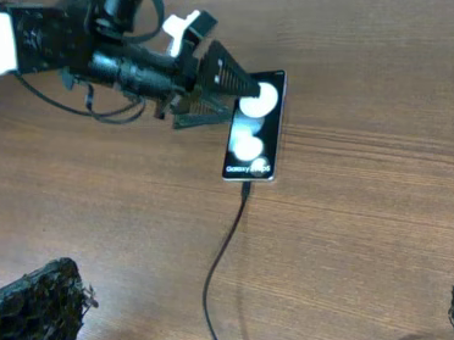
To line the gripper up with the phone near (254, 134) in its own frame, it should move 28 mm to the left and 145 mm down.
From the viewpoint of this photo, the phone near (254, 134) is 529 mm away.
